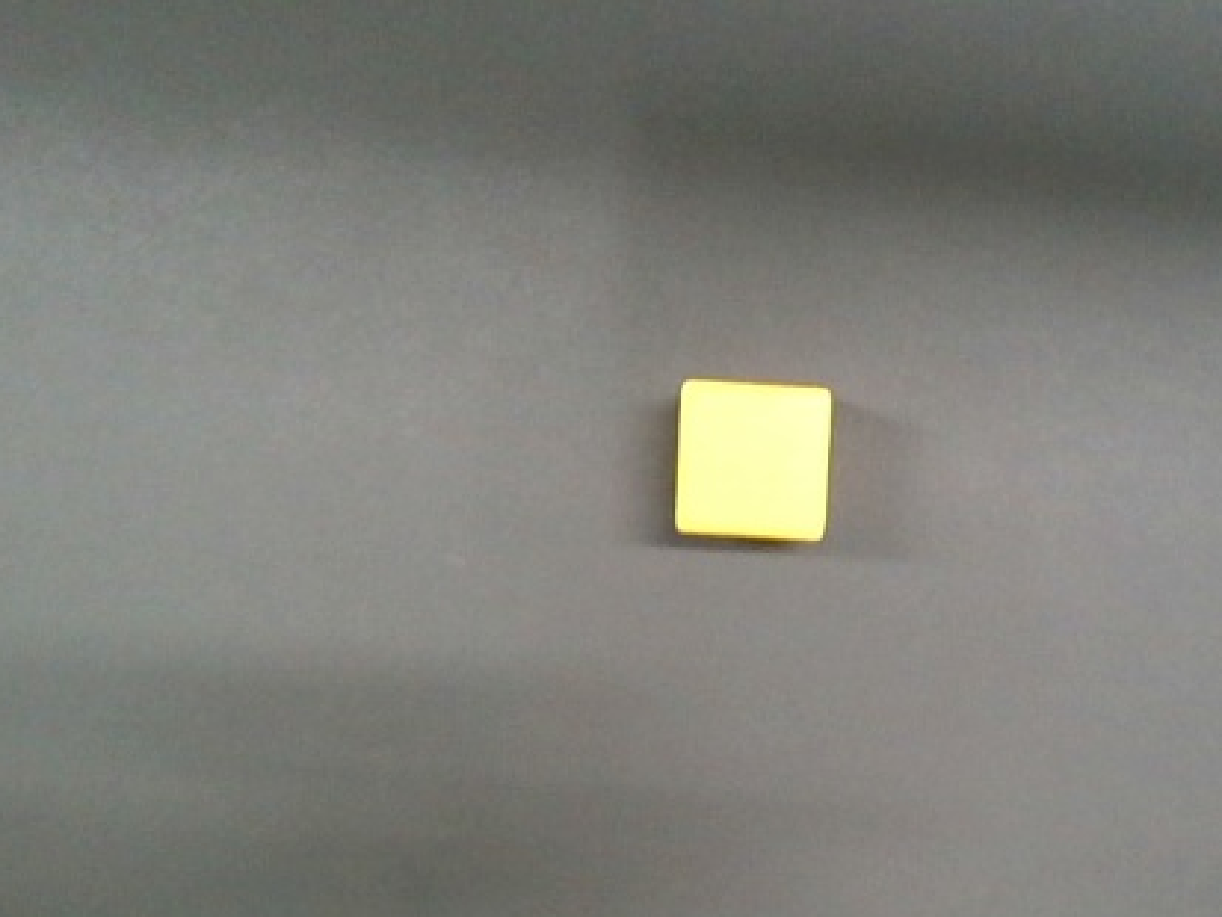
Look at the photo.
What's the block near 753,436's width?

It measures about 4.9 cm.

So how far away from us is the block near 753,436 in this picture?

Around 37.7 cm.

